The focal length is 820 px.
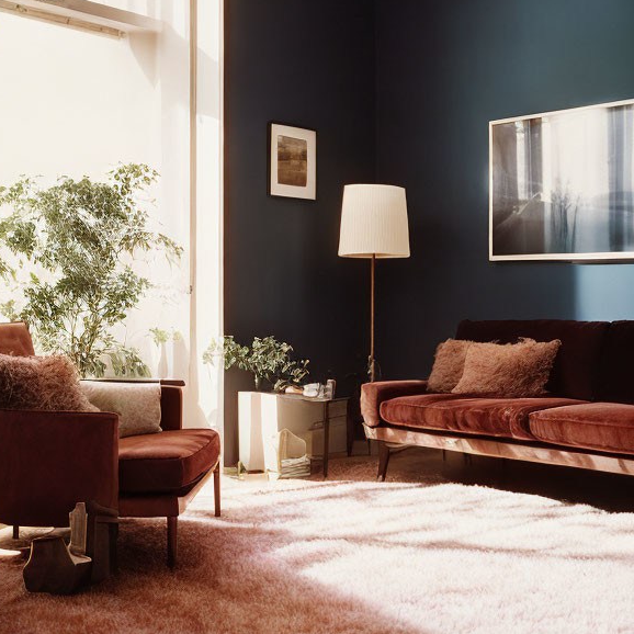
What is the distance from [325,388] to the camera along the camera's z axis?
4.49 meters

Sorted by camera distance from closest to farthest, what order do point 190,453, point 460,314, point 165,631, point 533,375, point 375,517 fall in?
1. point 165,631
2. point 190,453
3. point 375,517
4. point 533,375
5. point 460,314

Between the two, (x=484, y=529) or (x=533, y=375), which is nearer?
(x=484, y=529)

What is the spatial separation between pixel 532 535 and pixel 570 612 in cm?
83

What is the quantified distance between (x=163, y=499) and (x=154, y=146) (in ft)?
8.89

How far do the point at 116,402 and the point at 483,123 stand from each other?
2.99 metres

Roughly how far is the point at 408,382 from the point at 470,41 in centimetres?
226

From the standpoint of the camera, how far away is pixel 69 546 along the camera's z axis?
2.66 metres

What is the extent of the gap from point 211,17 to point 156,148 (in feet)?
2.71

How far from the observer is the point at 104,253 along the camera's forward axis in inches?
161

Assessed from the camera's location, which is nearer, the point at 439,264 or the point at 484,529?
the point at 484,529

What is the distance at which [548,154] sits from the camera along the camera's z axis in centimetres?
474

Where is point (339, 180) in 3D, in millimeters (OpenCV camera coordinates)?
(148, -906, 5418)

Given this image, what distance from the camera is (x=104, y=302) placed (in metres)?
4.30

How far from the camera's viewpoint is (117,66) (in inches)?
189

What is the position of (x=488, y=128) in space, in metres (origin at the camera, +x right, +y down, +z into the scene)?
(1.06, -1.16, 5.05)

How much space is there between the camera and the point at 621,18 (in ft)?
14.7

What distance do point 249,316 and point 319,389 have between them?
2.35ft

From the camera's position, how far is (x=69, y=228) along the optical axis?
13.0ft

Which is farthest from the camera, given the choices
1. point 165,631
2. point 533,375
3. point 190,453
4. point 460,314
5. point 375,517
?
point 460,314

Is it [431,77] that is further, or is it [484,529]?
[431,77]

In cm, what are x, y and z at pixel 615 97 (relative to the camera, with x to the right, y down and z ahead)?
(164, -120, 450)

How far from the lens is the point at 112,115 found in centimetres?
477
